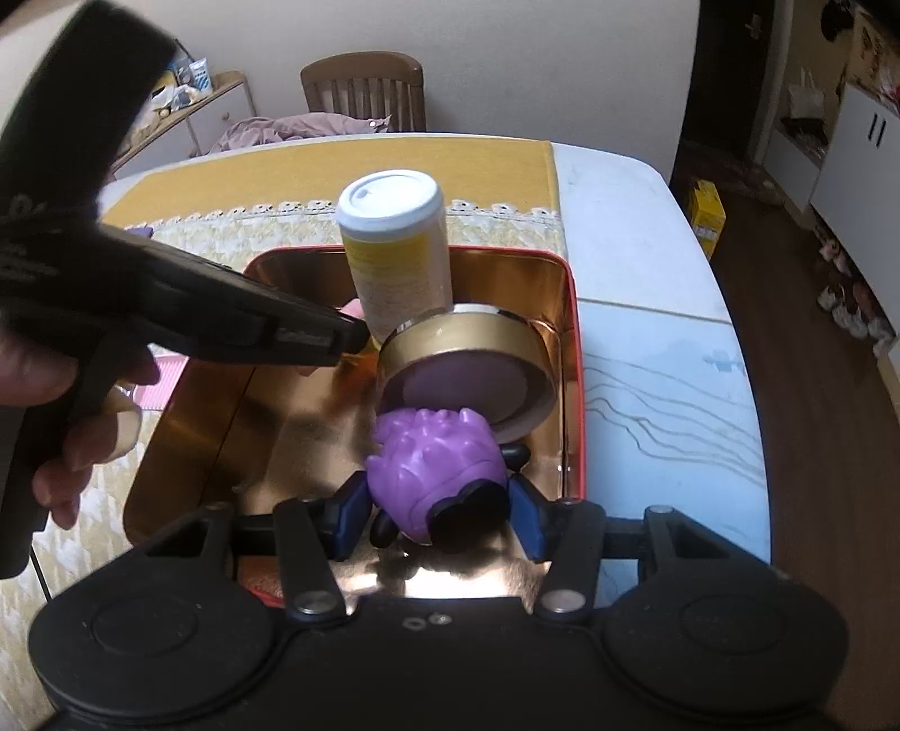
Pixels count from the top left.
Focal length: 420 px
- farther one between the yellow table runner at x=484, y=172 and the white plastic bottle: the yellow table runner
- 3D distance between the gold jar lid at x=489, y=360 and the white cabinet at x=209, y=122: 1.205m
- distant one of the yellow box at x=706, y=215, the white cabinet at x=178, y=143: the yellow box
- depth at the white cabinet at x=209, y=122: 0.861m
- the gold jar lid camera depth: 0.147m
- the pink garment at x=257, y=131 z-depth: 0.864m
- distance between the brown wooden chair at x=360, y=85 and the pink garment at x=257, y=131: 0.315m
